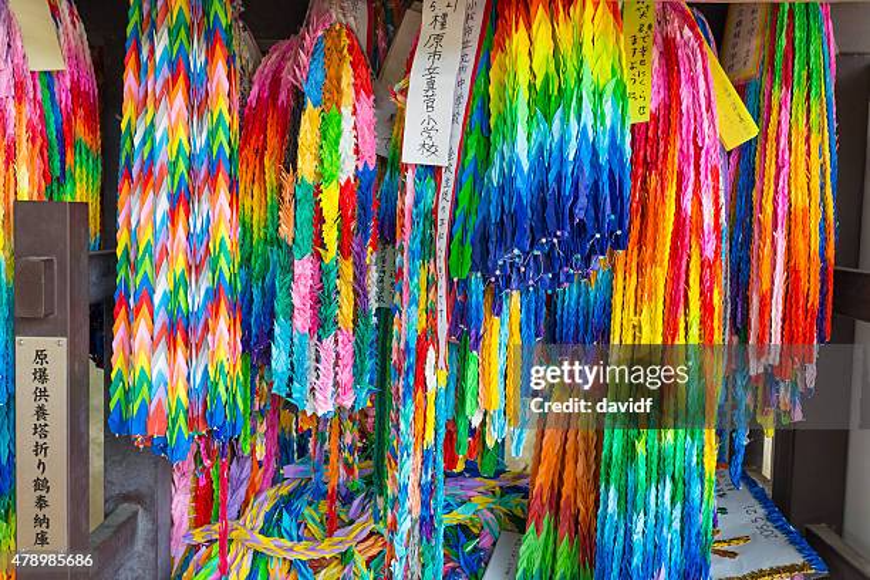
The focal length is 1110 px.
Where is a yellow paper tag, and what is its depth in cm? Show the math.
Position in the image: (729, 108)
Opposite edges: (708, 47), (741, 144)
Size in pixels = √((741 − 708)² + (144 − 47)²) = 102 px
Actual size ≈ 16.0 cm
Distance from the camera = focal length × actual size / size in pixels = 1110 × 16.0 / 102 = 174.1 cm
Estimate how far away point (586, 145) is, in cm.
157.0
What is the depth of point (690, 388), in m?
1.752
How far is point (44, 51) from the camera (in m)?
1.669
